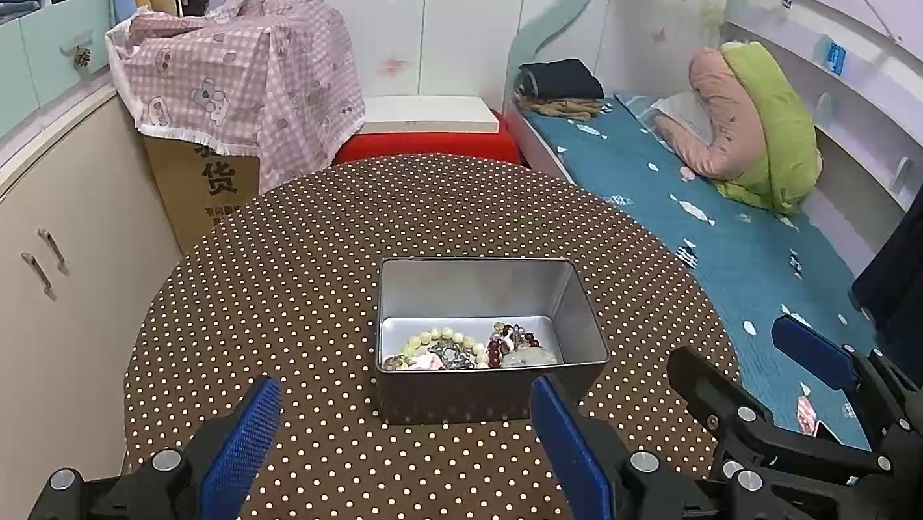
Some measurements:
The real width of the metal tin at 463,293 is roughly 0.116 m.
Comparing the metal tin at 463,293 and the pink checked cloth at 260,76, the more distant object is the pink checked cloth.
The actual distance between the pink checked cloth at 260,76 and the metal tin at 463,293 is close to 0.786 m.
